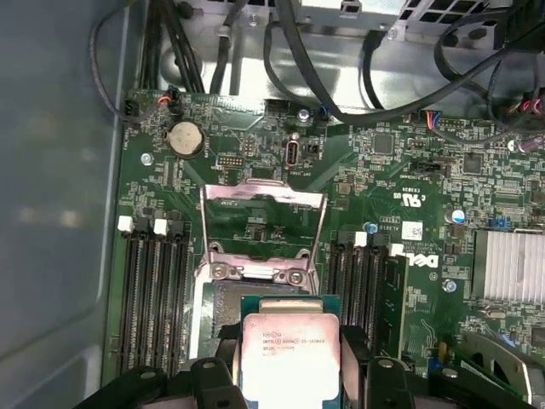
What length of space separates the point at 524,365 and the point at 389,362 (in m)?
0.09

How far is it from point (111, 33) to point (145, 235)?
0.12 metres

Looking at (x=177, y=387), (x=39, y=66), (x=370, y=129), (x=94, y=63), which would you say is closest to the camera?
(x=177, y=387)

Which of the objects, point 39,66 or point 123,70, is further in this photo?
point 123,70

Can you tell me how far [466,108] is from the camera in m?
0.23

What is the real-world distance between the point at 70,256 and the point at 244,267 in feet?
0.30

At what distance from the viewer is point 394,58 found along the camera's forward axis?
0.751 ft

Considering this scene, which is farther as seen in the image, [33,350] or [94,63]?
[94,63]

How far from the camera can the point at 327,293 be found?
21.0 centimetres

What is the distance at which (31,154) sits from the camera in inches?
5.32

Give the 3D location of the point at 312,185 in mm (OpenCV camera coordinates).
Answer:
(25, -15, 213)

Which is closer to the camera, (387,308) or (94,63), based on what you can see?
(94,63)

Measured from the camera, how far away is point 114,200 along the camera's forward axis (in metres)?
0.21

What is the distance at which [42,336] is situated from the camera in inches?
5.97

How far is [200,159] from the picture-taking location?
0.694 ft

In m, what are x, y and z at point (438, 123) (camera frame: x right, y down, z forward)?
(0.106, -0.054, 0.215)

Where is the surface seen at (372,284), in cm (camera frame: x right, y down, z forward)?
(6.2, 4.7, 20.8)

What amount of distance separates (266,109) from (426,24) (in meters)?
0.12

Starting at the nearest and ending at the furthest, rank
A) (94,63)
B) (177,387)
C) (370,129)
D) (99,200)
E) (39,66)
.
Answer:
(177,387), (39,66), (94,63), (99,200), (370,129)

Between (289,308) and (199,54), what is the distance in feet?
0.59

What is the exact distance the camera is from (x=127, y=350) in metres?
0.21

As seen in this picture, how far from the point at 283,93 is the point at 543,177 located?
17.8 cm

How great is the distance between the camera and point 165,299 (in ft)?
0.68
